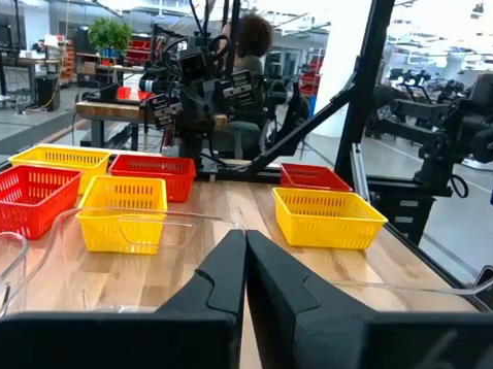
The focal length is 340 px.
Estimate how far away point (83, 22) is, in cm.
445.5
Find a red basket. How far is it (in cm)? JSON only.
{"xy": [11, 206], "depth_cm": 42.6}
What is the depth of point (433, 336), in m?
0.035
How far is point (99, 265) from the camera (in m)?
0.420
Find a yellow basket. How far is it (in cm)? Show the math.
Location: (314, 220)
Edge pixels: (277, 216), (386, 222)
Size in the image = sqrt((386 - 277)**2 + (222 - 216)**2) = 109 px
Real size ~ 16.4 cm
Depth = focal length * real size / size in the image = 340 * 16.4 / 109 = 51.2 cm
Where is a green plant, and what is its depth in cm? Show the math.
Location: (109, 32)
Edge pixels: (88, 35), (130, 35)
Size in the image = 130 - 88 = 42 px
Real size ~ 21.8 cm
Depth = focal length * real size / size in the image = 340 * 21.8 / 42 = 176.5 cm
